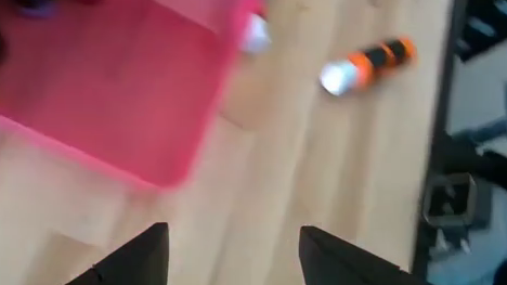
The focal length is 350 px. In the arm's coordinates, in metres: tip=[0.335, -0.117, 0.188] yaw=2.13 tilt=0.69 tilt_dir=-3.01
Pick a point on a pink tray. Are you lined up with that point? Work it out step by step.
Pink tray: pixel (126, 100)
Spot straight below the gripper: (142, 261)
Error right in the picture ≈ -0.022 m
Error up in the picture ≈ 0.131 m
Picture right, in the arm's axes = (cos(yaw), sin(yaw)) = (cos(2.13), sin(2.13)) = (-0.531, 0.848)
Picture up, in the arm's axes = (-sin(yaw), cos(yaw)) = (-0.848, -0.531)
Move = error right × picture right + error up × picture up = -0.022 × (-0.531, 0.848) + 0.131 × (-0.848, -0.531) = (-0.099, -0.088) m
Goal = tip + move = (0.335, -0.117) + (-0.099, -0.088) = (0.236, -0.205) m
Length of the move = √((-0.099)² + (-0.088)²) = 0.132 m
Lined up (within 0.02 m)? 0.132 ≥ 0.02, so no
